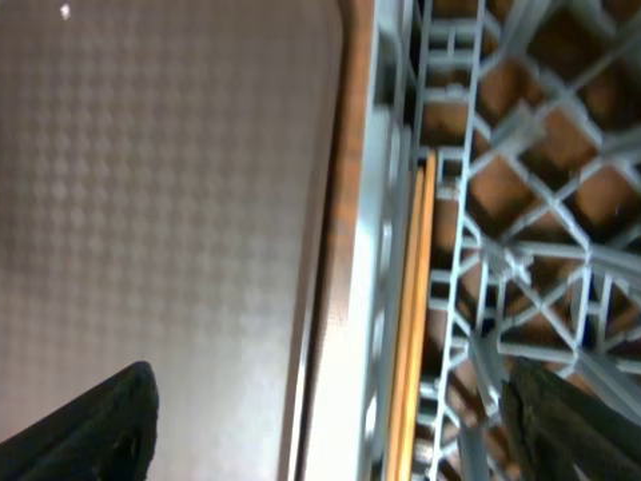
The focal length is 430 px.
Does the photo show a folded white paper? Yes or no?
No
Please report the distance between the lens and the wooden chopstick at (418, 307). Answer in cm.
23.6 centimeters
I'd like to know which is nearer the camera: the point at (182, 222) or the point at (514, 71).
The point at (514, 71)
